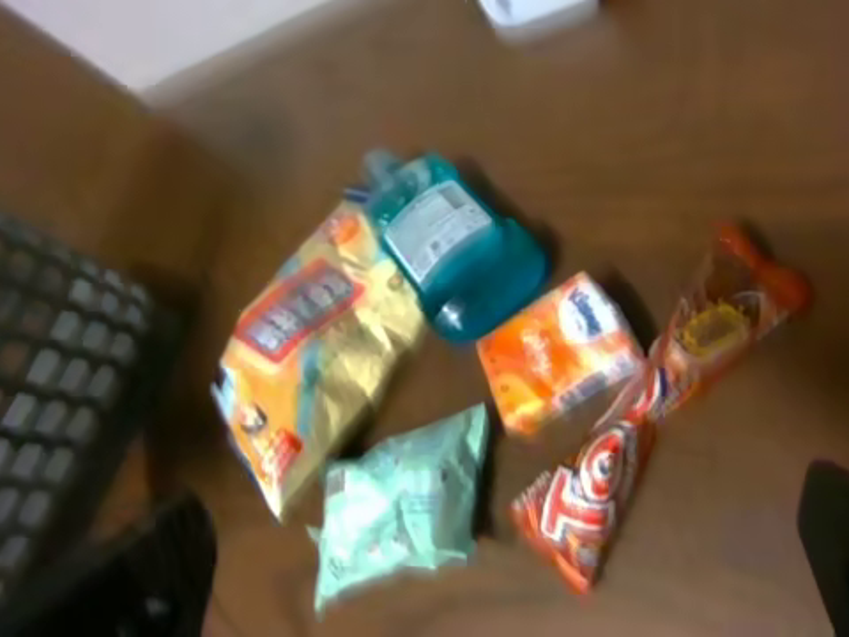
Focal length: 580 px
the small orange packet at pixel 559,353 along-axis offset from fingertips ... 174 mm
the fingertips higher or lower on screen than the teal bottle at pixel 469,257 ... Lower
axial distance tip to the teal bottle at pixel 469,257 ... 236 mm
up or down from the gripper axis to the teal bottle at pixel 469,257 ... Down
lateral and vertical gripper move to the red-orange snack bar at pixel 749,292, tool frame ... 110 mm right and 21 mm down
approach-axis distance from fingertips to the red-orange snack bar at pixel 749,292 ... 156 mm
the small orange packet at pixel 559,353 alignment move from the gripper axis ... 33 mm right and 60 mm down
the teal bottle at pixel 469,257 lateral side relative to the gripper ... Left
